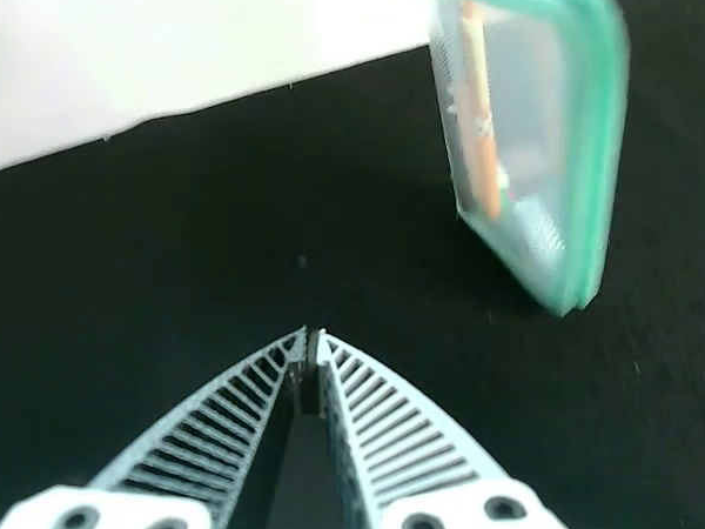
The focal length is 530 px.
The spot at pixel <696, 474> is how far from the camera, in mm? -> 285 mm
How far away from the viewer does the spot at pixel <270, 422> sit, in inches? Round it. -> 4 in
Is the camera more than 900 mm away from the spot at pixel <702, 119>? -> No
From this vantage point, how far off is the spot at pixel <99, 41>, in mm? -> 461 mm
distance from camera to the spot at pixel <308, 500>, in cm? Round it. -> 32 cm
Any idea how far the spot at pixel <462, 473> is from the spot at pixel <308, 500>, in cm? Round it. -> 26 cm
